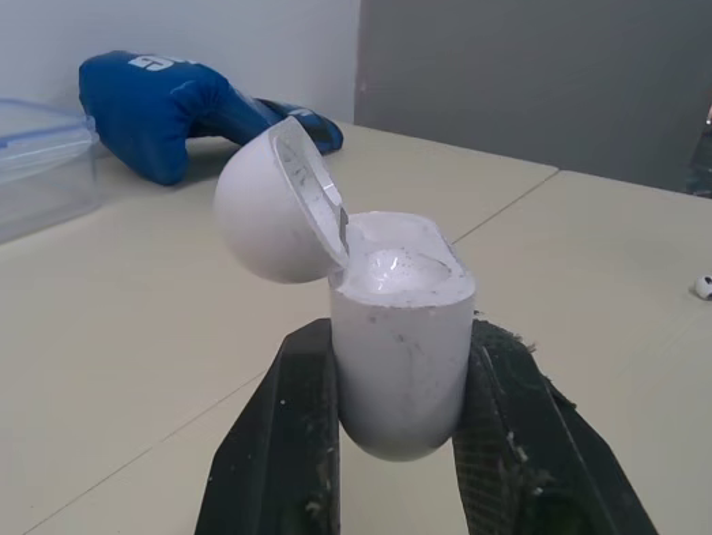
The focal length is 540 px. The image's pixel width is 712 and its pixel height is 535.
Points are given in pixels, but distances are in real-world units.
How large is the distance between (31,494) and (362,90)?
2.841 ft

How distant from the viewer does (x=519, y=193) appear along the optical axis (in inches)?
23.31

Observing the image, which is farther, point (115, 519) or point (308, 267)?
point (115, 519)

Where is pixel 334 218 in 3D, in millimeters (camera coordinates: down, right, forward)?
(-7, -3, 82)

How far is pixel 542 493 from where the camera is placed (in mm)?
59

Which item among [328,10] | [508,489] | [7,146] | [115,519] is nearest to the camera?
[508,489]

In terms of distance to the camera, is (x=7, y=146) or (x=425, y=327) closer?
(x=425, y=327)

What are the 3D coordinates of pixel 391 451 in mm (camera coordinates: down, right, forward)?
(27, 5, 77)

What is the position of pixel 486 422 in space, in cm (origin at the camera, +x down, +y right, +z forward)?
(2.0, 1.7, 6.8)

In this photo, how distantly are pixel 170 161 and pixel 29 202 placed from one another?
0.138 m

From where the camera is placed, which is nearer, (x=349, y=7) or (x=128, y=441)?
(x=128, y=441)

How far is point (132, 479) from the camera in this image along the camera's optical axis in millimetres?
214

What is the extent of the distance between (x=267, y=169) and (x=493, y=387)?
0.041 metres

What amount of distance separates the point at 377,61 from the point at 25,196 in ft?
2.179

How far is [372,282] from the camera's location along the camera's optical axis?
74mm

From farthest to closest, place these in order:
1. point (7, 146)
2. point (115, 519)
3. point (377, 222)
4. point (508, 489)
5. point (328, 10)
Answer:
1. point (328, 10)
2. point (7, 146)
3. point (115, 519)
4. point (377, 222)
5. point (508, 489)

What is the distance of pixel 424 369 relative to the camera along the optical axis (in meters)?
0.072

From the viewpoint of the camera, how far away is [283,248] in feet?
0.239

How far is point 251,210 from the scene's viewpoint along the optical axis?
7.1cm

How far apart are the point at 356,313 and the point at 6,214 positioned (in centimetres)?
42.4

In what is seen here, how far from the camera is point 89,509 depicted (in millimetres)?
200

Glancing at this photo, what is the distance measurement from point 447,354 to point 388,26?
92.2cm

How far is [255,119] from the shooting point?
57.9cm
